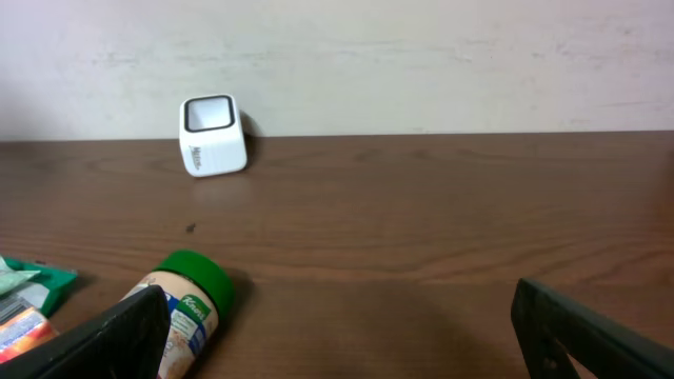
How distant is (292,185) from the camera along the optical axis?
18.33 inches

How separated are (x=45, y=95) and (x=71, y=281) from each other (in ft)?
1.558

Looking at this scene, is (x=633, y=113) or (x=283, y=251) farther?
(x=633, y=113)

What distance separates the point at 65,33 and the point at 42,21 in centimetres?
3.5

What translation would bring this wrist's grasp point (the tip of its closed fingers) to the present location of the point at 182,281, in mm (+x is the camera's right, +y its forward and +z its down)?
(-106, 144, 31)

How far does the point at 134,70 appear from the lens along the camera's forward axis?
1.868 ft

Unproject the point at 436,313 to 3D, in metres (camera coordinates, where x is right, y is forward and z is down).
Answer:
(0.085, 0.281, 0.103)

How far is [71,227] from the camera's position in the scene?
1.337ft

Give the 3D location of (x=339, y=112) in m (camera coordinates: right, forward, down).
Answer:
(0.010, 0.582, -0.129)

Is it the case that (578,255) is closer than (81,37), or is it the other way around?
(578,255)

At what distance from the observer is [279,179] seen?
0.484 m

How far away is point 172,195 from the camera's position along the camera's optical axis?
46.1 cm

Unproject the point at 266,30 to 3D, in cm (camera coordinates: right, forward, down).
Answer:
(-10.3, 52.4, -24.3)

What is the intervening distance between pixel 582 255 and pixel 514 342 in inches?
5.46

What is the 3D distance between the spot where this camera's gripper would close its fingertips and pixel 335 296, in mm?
215

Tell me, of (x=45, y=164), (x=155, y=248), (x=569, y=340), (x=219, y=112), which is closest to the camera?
(x=569, y=340)

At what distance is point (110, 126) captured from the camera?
0.628 meters

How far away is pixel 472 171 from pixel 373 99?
199 mm

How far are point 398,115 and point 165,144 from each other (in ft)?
1.352

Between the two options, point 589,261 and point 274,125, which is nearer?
point 589,261

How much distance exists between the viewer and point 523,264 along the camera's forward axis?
32.1 cm

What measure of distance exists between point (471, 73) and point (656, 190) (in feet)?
0.929

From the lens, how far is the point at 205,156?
479mm

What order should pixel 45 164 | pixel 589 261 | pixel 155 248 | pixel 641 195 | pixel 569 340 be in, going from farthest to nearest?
1. pixel 45 164
2. pixel 641 195
3. pixel 155 248
4. pixel 589 261
5. pixel 569 340

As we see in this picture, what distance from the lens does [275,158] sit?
54.1 centimetres

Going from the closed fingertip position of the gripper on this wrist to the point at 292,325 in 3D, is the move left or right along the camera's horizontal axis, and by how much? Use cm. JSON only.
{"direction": "left", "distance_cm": 3.4}

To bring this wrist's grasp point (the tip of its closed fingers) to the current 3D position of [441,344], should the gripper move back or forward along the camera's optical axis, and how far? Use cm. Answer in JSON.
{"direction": "forward", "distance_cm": 16.2}
